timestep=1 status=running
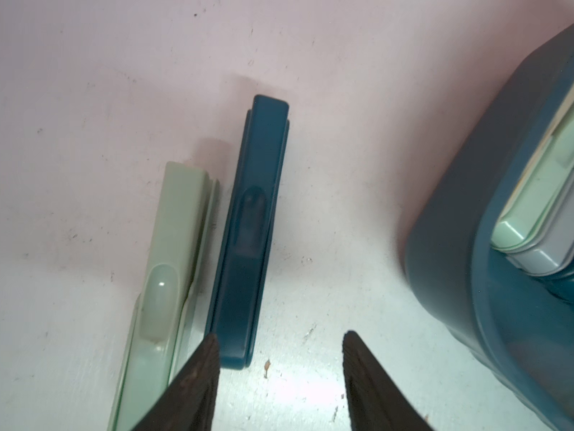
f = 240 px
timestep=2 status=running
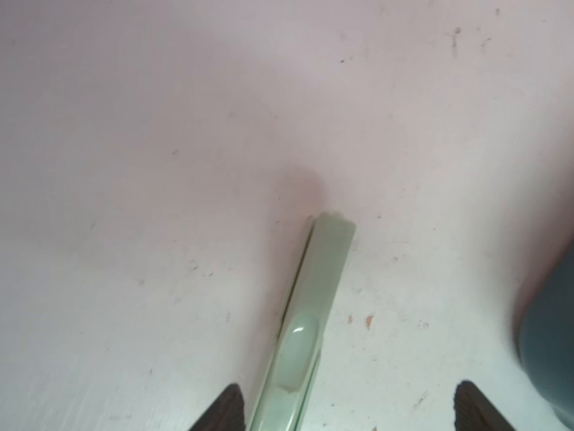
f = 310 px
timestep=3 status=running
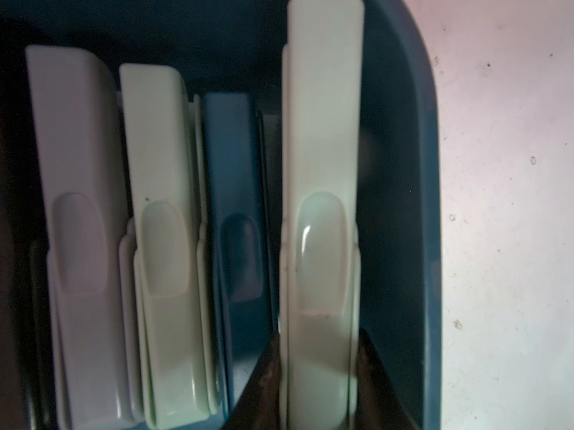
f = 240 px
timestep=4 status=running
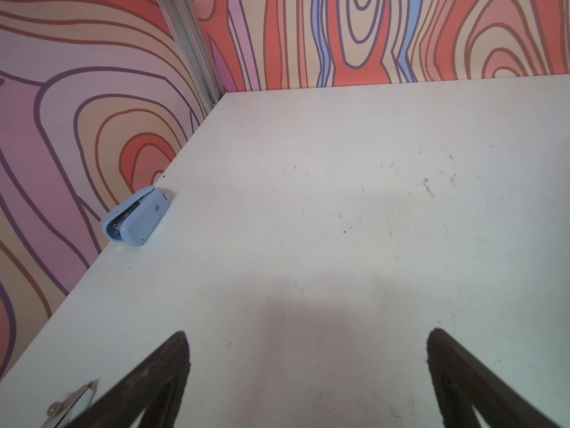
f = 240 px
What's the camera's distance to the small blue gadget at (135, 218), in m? 0.232
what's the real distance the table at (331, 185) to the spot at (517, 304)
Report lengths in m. 0.164
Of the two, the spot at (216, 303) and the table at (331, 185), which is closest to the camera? spot at (216, 303)
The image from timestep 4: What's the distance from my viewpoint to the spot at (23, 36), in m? 0.236
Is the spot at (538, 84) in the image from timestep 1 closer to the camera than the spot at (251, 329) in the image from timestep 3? no
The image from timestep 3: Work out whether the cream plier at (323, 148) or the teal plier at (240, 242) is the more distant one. teal plier
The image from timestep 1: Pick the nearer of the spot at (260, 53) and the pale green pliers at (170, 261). pale green pliers at (170, 261)
